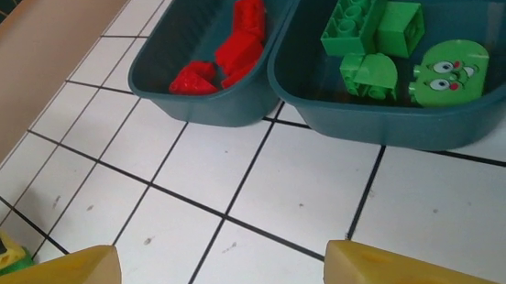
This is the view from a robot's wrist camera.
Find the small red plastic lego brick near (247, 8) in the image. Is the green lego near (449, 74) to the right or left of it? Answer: right
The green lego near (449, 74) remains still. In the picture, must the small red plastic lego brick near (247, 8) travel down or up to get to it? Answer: down
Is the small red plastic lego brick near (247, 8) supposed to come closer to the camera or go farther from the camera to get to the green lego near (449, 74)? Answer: closer
